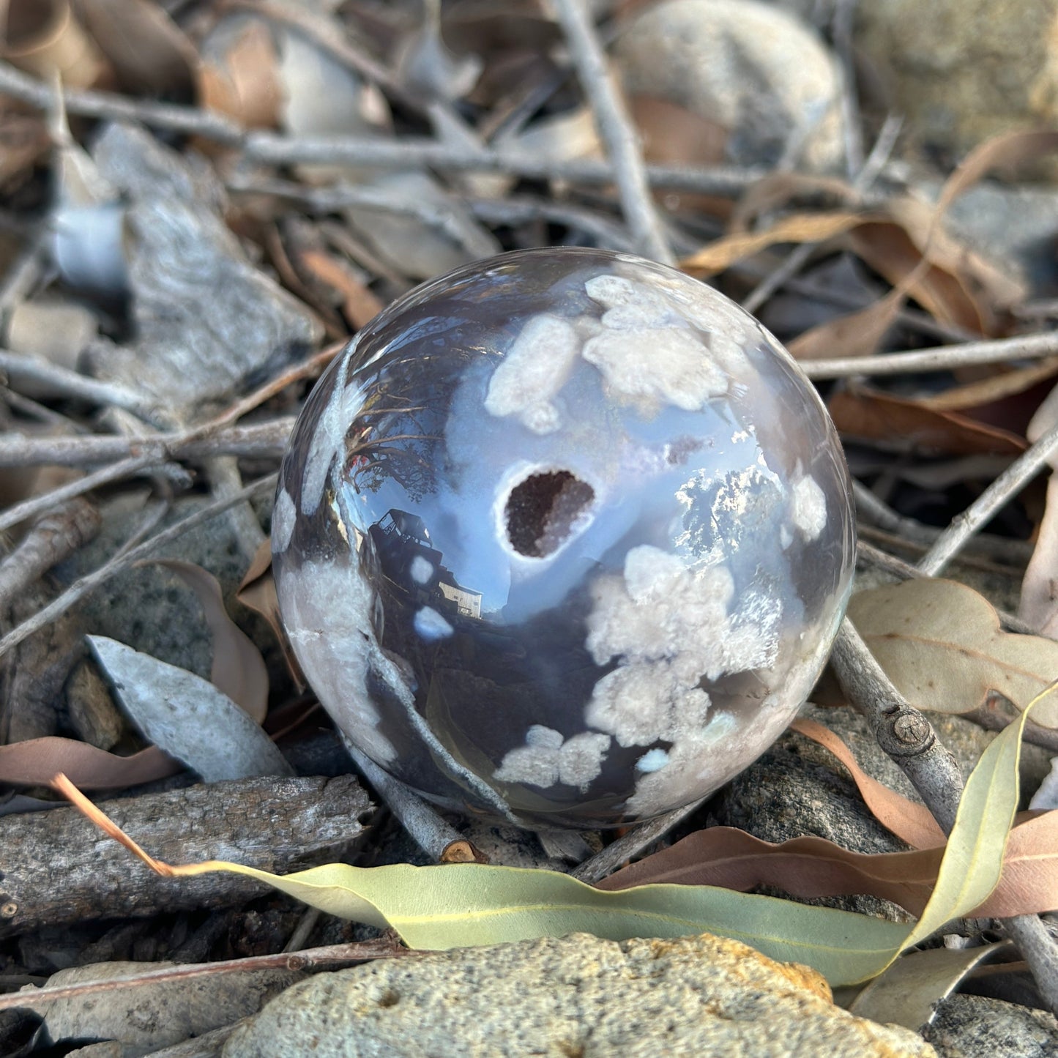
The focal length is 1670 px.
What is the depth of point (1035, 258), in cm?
29.9
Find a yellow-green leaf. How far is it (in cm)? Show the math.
Position in the image: (649, 910)
Edge pixels: (80, 806), (998, 873)
Size in pixels = √((998 − 80)² + (873 − 806)²) = 920 px
Physical size ≈ 9.6 cm
Distance = focal length × physical size / size in pixels = 1670 × 9.6 / 920 = 17.4 cm
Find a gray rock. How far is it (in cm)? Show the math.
Position in the image: (190, 285)
Edge pixels: (127, 127), (231, 396)
Size in pixels = √((231 − 127)² + (396 − 127)²) = 288 px
Physical size ≈ 4.6 cm
Distance = focal length × physical size / size in pixels = 1670 × 4.6 / 288 = 26.7 cm
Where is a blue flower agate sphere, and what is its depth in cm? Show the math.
Position in the image: (564, 537)
Edge pixels: (306, 672), (822, 405)
Size in pixels = √((822 − 306)² + (672 − 405)²) = 581 px
Physical size ≈ 5.9 cm
Distance = focal length × physical size / size in pixels = 1670 × 5.9 / 581 = 17.0 cm
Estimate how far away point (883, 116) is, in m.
0.339
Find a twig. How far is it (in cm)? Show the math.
Position in the image: (898, 725)
Edge pixels: (839, 632), (953, 821)
Size in pixels = √((953 − 839)² + (821 − 632)²) = 221 px
Physical size ≈ 2.5 cm
Distance = focal length × physical size / size in pixels = 1670 × 2.5 / 221 = 18.9 cm
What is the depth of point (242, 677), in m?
0.215
